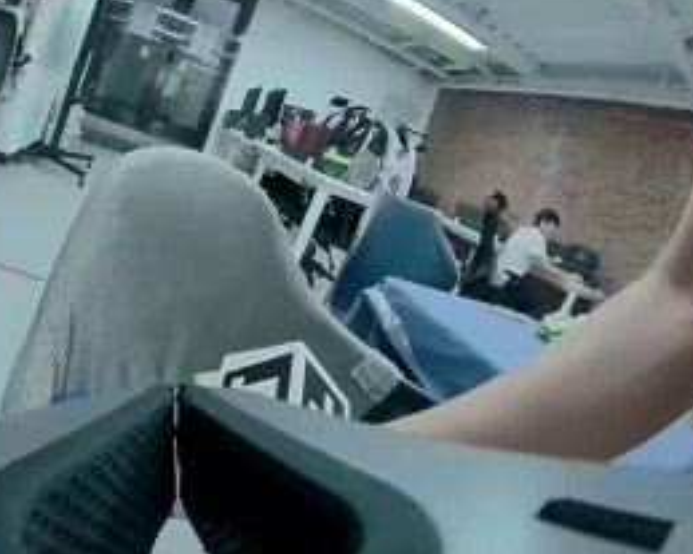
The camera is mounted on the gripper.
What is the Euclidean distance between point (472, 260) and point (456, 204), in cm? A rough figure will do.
181 cm
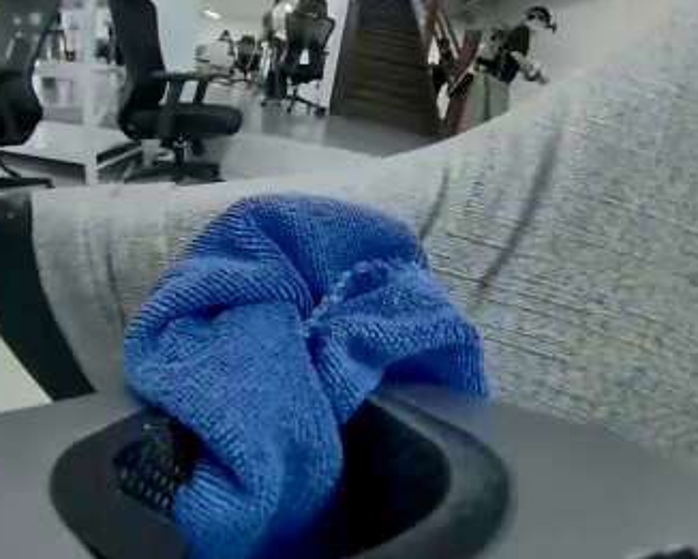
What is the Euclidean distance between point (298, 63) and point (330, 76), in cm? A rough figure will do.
48 cm
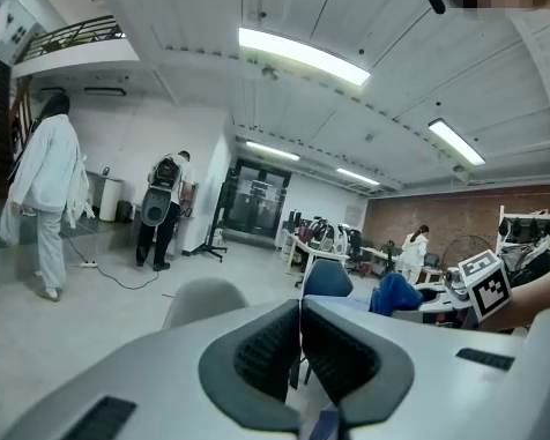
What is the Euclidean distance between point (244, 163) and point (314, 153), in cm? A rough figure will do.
217 cm
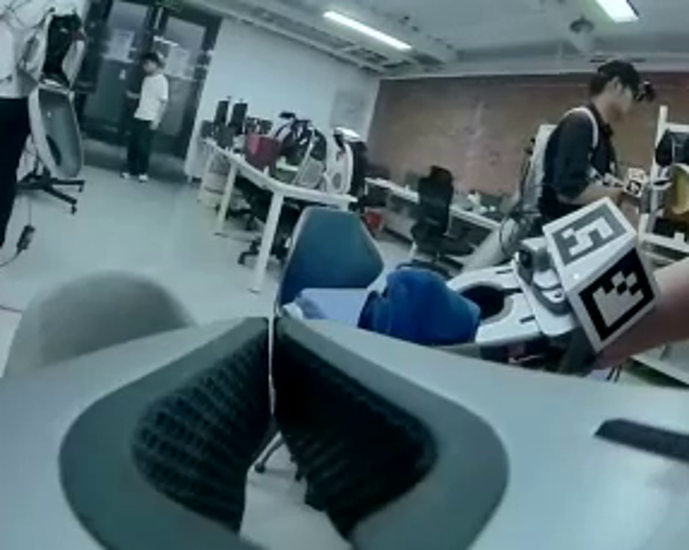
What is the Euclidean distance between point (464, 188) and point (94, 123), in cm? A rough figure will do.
529 cm
